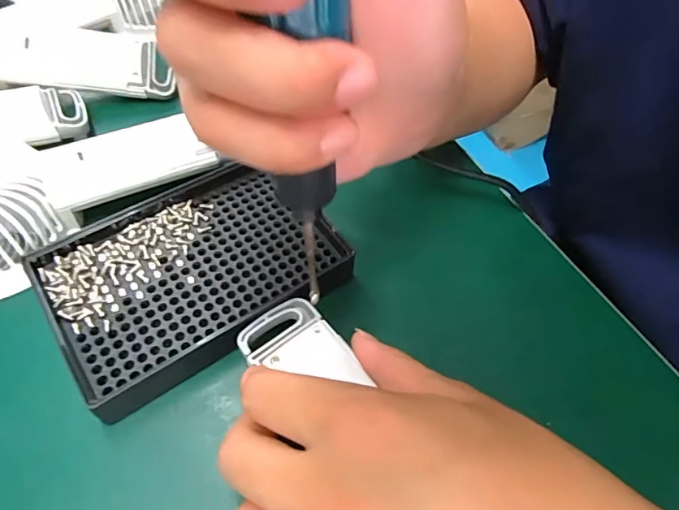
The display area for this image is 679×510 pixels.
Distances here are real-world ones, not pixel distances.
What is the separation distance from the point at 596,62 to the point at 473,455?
0.239 m

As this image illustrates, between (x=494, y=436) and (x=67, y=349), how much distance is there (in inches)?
7.23

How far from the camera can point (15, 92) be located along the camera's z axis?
0.287 metres

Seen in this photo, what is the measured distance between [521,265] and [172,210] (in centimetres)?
19.9

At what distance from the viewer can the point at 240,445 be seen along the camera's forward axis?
0.527 ft

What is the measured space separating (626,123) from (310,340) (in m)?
0.219

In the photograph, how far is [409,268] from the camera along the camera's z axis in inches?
10.38

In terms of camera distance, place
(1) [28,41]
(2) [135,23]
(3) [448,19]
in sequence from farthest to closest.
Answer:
1. (2) [135,23]
2. (1) [28,41]
3. (3) [448,19]

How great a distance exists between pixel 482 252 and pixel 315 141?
0.179 meters

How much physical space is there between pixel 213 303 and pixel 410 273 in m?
0.107

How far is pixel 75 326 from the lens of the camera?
217mm

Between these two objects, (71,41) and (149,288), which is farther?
(71,41)

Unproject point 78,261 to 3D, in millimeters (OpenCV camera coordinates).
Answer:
(-130, 3, 234)

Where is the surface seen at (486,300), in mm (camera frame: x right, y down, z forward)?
(80, 24, 256)

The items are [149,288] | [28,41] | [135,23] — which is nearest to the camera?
[149,288]

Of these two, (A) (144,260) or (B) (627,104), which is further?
(B) (627,104)

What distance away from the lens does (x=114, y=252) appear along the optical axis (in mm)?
240

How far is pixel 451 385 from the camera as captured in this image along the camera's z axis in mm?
170

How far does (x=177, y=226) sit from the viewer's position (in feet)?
0.824

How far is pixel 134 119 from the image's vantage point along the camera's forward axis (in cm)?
32.7

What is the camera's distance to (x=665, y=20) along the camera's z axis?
8.97 inches

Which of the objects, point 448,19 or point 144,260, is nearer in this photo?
point 448,19

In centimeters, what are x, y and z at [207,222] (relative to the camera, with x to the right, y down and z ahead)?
(-7.2, -1.8, 25.5)
